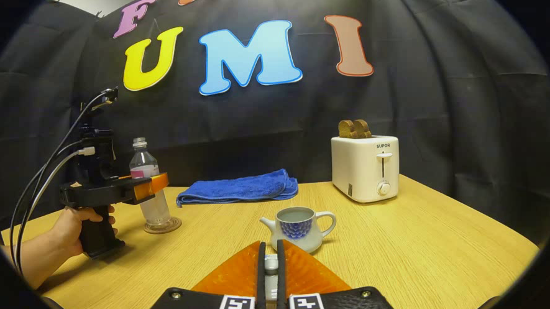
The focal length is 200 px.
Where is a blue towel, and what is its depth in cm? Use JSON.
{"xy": [271, 186], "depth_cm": 55.1}
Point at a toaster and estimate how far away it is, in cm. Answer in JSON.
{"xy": [365, 168], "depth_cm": 40.4}
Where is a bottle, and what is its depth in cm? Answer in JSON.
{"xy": [145, 168], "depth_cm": 32.8}
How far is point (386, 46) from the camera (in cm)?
57.1
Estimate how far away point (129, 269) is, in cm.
21.1
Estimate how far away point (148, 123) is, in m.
0.655
